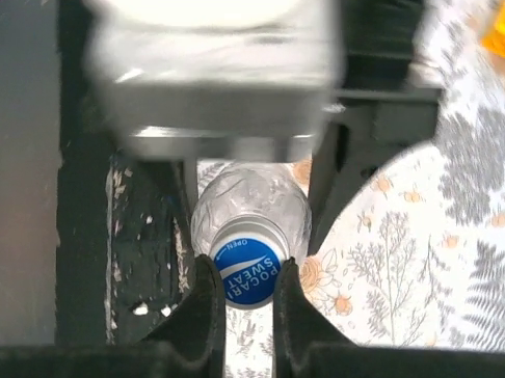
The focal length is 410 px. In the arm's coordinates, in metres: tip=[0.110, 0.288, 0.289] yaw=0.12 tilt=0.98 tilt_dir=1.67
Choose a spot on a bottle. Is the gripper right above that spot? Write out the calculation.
Bottle: at (251, 215)
Going straight down, the gripper lands at: (250, 263)
Offset right in the picture ≈ 0.000 m
Offset up in the picture ≈ 0.021 m
Picture right, in the arm's axes = (cos(yaw), sin(yaw)) = (cos(0.12), sin(0.12)) = (0.993, 0.120)
Picture up, in the arm's axes = (-sin(yaw), cos(yaw)) = (-0.120, 0.993)
Move = offset right × picture right + offset up × picture up = 0.000 × (0.993, 0.120) + 0.021 × (-0.120, 0.993) = (-0.003, 0.021) m
Goal = tip + move = (0.110, 0.288) + (-0.003, 0.021) = (0.107, 0.309) m
Distance to move = √((-0.003)² + 0.021²) = 0.021 m
Lined up (within 0.02 m)? 0.021 ≥ 0.02, so no
